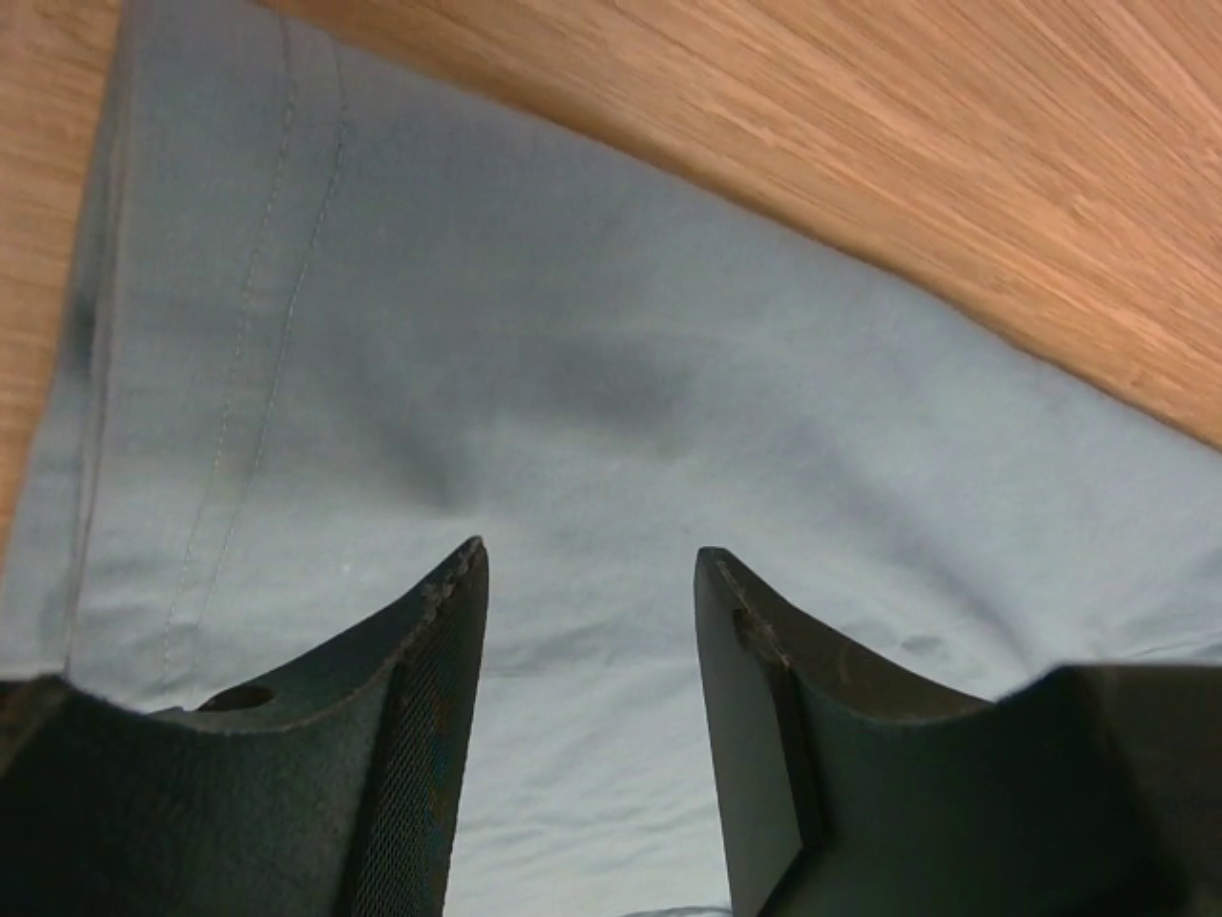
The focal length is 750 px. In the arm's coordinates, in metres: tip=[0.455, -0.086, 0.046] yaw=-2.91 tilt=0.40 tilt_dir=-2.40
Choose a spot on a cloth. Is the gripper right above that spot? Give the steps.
Cloth: pixel (388, 319)
Where the gripper would land: (557, 475)
Gap right in the image ≈ -0.029 m
Gap up in the image ≈ 0.045 m
Image right, in the arm's axes = (cos(yaw), sin(yaw)) = (cos(-2.91), sin(-2.91)) = (-0.973, -0.230)
Image up, in the arm's axes = (-sin(yaw), cos(yaw)) = (0.230, -0.973)
Move = gap right · image right + gap up · image up = -0.029 · (-0.973, -0.230) + 0.045 · (0.230, -0.973) = (0.039, -0.037) m
Goal = tip + move = (0.455, -0.086) + (0.039, -0.037) = (0.494, -0.123) m
Length of the move = √(0.039² + (-0.037)²) = 0.054 m
Lined up (within 0.02 m)? 0.054 ≥ 0.02, so no
